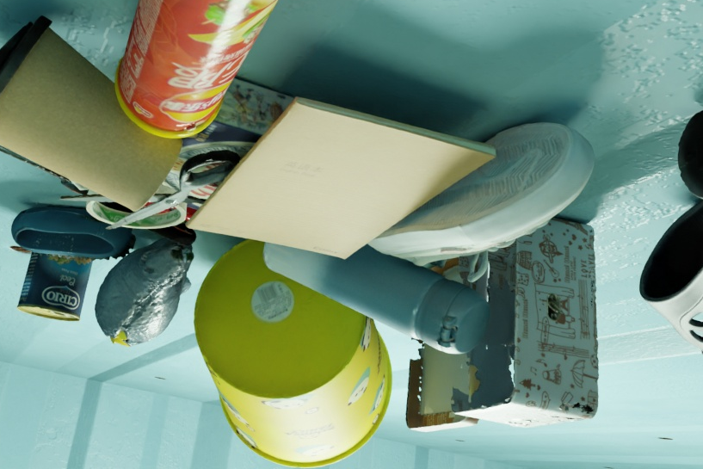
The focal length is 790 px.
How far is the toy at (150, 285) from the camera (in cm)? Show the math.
Edge pixels: (165, 238), (117, 343)
Actual size across the view ≈ 13.4 cm
Apparent size = sqrt((165 - 117)^2 + (343 - 238)^2) = 115 px
Depth = focal length * actual size / apparent size = 790 * 13.4 / 115 = 92.1 cm
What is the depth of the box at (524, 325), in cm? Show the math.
Edge pixels: (554, 219), (553, 424)
Actual size across the view ≈ 20.3 cm
Apparent size = sqrt((554 - 553)^2 + (424 - 219)^2) = 205 px
Depth = focal length * actual size / apparent size = 790 * 20.3 / 205 = 78.2 cm
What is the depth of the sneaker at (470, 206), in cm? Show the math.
Edge pixels: (418, 265), (576, 130)
Actual size across the view ≈ 16.0 cm
Apparent size = sqrt((576 - 418)^2 + (265 - 130)^2) = 208 px
Depth = focal length * actual size / apparent size = 790 * 16.0 / 208 = 60.8 cm
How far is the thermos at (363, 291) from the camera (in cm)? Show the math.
Edge pixels: (267, 243), (480, 341)
Actual size across the view ≈ 21.9 cm
Apparent size = sqrt((480 - 267)^2 + (341 - 243)^2) = 234 px
Depth = focal length * actual size / apparent size = 790 * 21.9 / 234 = 73.9 cm
